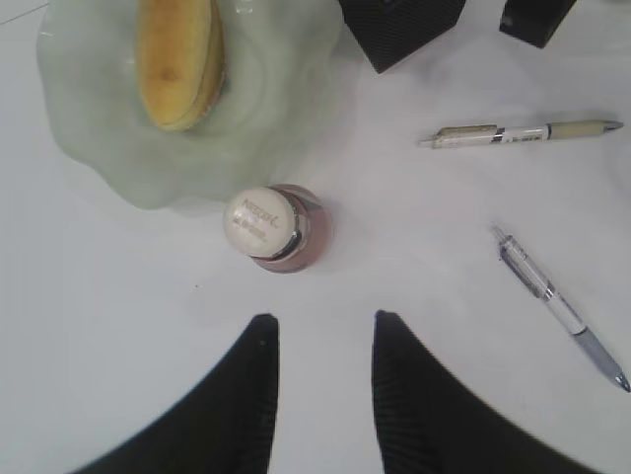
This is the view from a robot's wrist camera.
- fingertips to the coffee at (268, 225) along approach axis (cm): 10.0
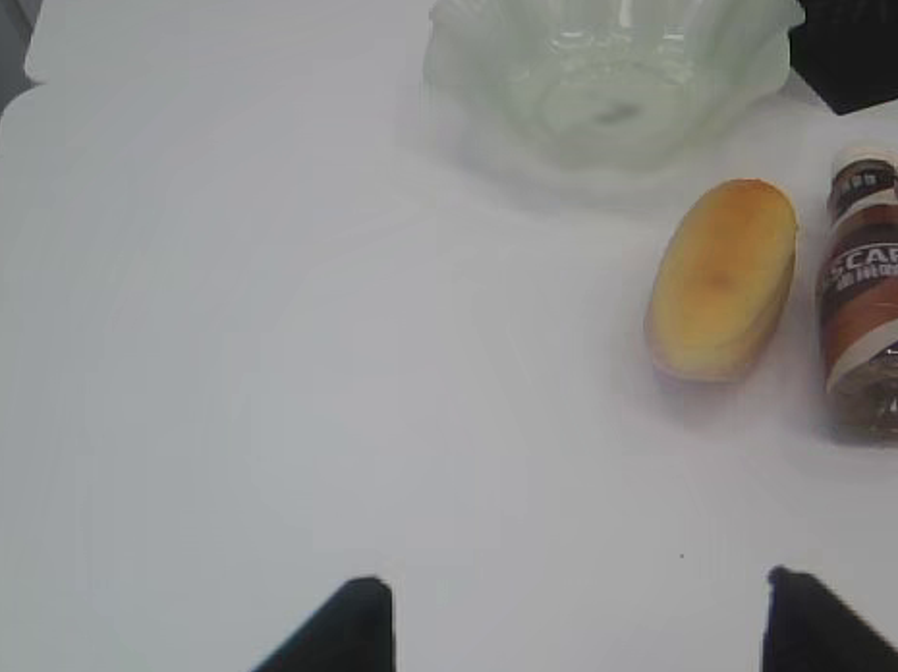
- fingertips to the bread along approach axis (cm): 29.6
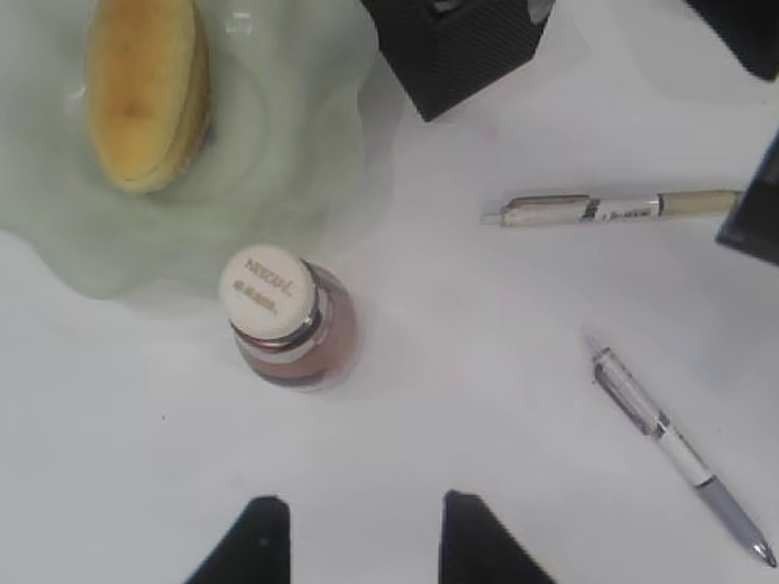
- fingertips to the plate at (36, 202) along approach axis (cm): 29.9
